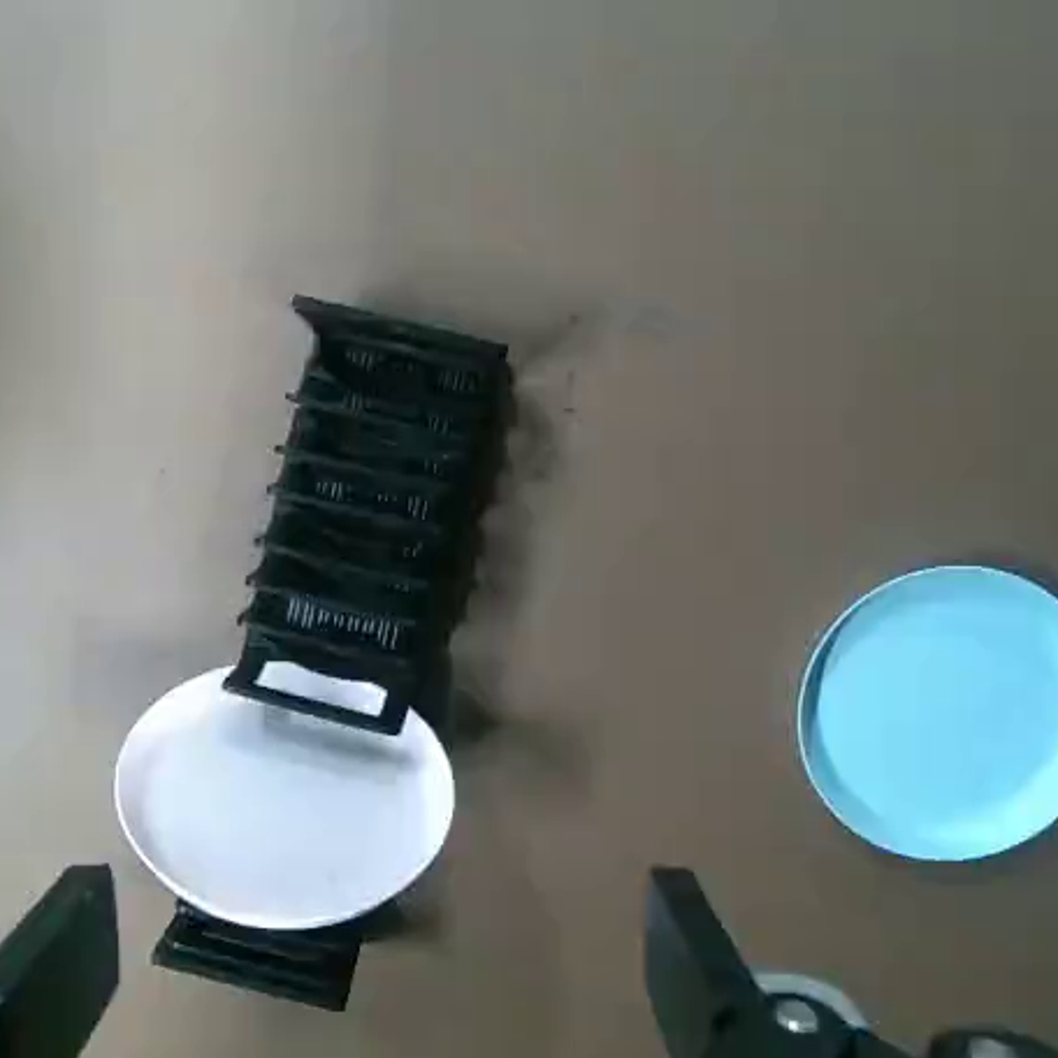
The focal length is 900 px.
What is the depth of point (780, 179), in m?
0.534
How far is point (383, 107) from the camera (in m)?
0.543
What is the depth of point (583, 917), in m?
0.589
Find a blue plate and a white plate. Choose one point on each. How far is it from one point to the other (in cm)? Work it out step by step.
Blue plate: at (957, 685), depth ≈ 55.7 cm
White plate: at (277, 817), depth ≈ 49.3 cm
Gap in the image plane ≈ 41.7 cm
Depth gap = 55.7 − 49.3 = 6.4 cm
Total distance = √(gap in the image plane² + depth gap²) = √(41.7² + 6.4²) = 42.2 cm
